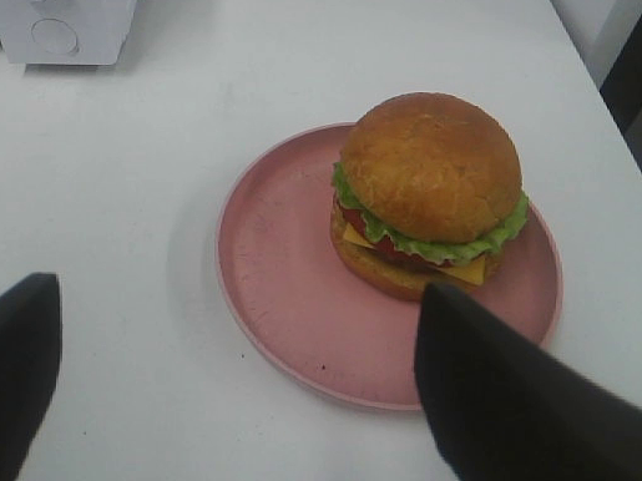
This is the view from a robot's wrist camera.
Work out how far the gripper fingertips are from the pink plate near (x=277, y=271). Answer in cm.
27.4

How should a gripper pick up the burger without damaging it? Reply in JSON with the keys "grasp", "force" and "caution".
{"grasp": "close the fingers around opposite sides, holding the layers together", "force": "gentle", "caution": "keep it level and avoid squashing the bun or letting the fillings slide out"}

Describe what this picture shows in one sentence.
A burger with lettuce, tomato and cheese sits on the right side of a round pink plate on a white table, with dark gripper fingers blurred in the foreground.

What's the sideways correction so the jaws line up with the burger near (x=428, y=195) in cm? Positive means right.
10.0

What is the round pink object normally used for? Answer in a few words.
Serving or holding food

